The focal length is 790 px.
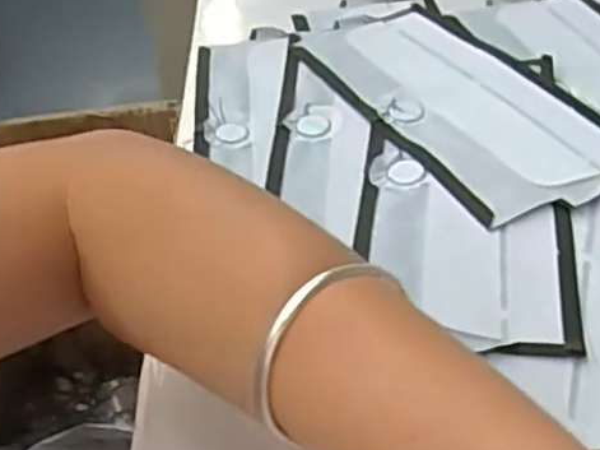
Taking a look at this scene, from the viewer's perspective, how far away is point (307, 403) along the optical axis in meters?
0.234

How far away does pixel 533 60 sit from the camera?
507 mm

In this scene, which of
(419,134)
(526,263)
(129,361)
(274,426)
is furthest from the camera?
(129,361)

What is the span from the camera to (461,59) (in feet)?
1.661

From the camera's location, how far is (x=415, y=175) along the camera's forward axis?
437mm

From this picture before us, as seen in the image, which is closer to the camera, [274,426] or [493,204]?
[274,426]

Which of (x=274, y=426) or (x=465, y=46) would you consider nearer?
(x=274, y=426)

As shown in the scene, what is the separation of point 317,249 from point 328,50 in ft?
1.103

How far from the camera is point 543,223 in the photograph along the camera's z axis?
1.325 feet

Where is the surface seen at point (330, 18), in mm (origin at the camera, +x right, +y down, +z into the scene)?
(22, -150, 582)

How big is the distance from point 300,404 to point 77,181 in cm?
11.4

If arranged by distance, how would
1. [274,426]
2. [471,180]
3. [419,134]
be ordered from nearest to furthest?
1. [274,426]
2. [471,180]
3. [419,134]

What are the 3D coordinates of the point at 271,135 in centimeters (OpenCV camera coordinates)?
(-1.7, -5.5, 49.0)

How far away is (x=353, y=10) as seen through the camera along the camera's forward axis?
23.23 inches

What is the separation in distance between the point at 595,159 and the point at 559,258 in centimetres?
7.0

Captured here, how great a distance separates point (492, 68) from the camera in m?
0.494

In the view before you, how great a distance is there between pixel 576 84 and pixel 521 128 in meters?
0.066

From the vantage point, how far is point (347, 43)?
0.555m

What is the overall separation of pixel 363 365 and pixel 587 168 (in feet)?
0.816

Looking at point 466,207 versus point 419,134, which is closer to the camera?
point 466,207

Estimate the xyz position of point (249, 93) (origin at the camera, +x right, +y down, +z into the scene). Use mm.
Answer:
(-32, -83, 501)

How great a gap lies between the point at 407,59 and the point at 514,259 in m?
0.178

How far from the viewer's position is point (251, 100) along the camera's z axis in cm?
49.9
